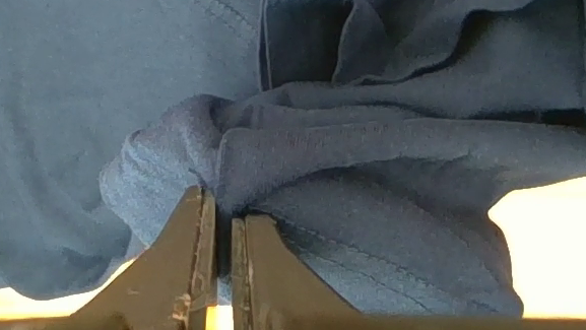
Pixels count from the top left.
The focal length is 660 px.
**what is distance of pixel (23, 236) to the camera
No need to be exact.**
0.38 m.

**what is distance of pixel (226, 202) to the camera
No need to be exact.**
0.13 m.

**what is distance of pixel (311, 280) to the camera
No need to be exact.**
0.09 m.

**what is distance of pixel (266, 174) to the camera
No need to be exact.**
0.13 m.

